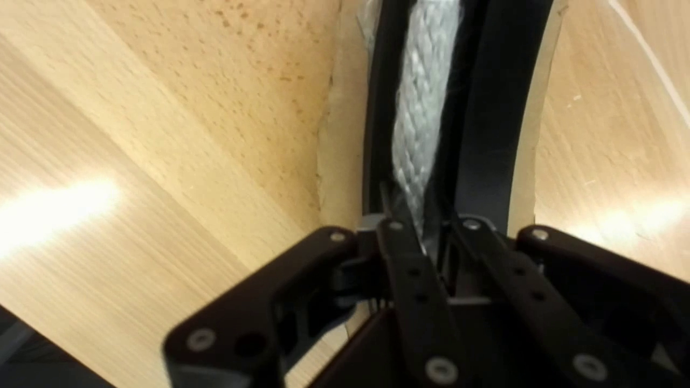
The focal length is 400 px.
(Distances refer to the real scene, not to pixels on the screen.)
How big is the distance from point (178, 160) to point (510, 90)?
0.175m

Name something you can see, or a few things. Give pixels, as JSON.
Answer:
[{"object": "rope", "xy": [423, 91]}]

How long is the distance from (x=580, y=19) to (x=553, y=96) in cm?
4.3

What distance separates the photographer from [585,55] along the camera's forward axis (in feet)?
0.756

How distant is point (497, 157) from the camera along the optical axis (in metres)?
0.159

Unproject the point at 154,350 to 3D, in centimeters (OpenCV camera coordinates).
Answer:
(-12.6, 10.2, 26.0)

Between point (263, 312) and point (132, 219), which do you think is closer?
point (263, 312)

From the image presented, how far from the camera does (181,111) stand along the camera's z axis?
0.710 feet

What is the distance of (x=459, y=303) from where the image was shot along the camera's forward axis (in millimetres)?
95

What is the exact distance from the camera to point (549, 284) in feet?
0.304

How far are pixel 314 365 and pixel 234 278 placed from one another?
86 millimetres

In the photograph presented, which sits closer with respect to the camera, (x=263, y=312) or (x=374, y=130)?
(x=263, y=312)

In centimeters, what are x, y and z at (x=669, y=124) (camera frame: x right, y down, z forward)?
(20.3, -4.5, 24.9)

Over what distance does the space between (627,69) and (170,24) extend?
0.259 m

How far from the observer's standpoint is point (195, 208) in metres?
0.234

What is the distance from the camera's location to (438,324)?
7.7cm

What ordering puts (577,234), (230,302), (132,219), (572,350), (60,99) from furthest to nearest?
(577,234) > (132,219) > (60,99) > (230,302) > (572,350)

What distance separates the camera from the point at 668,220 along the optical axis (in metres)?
0.270
